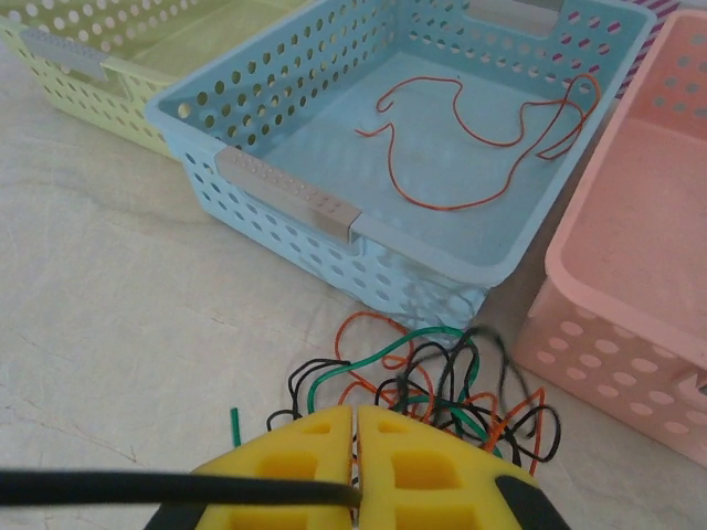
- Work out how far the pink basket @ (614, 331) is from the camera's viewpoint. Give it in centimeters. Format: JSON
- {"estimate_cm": 16.7}
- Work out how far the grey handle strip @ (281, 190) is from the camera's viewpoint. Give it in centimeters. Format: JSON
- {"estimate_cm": 19.2}
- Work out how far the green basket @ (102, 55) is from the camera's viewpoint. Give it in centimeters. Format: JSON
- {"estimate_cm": 26.8}
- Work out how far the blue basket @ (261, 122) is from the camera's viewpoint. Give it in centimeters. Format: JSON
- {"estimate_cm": 31.1}
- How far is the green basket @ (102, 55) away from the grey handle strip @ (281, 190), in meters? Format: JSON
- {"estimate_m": 0.175}
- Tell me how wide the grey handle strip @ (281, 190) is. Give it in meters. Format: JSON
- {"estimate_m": 0.016}
